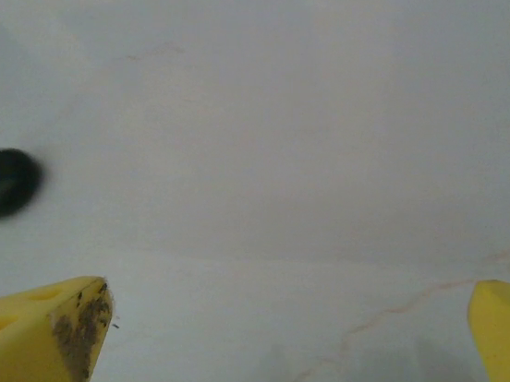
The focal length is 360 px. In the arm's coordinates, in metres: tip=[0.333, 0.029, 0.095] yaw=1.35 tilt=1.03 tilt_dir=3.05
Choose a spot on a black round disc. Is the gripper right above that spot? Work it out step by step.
Black round disc: at (15, 175)
Where the gripper would land: (324, 334)
Gap right in the picture ≈ -0.188 m
Gap up in the picture ≈ 0.090 m
Picture right, in the arm's axes = (cos(yaw), sin(yaw)) = (cos(1.35), sin(1.35)) = (0.219, 0.976)
Picture up, in the arm's axes = (-sin(yaw), cos(yaw)) = (-0.976, 0.219)
Move = gap right · picture right + gap up · picture up = -0.188 · (0.219, 0.976) + 0.090 · (-0.976, 0.219) = (-0.129, -0.164) m
Goal = tip + move = (0.333, 0.029) + (-0.129, -0.164) = (0.204, -0.135) m
Length of the move = √((-0.129)² + (-0.164)²) = 0.209 m
Lined up (within 0.02 m)? 0.209 ≥ 0.02, so no
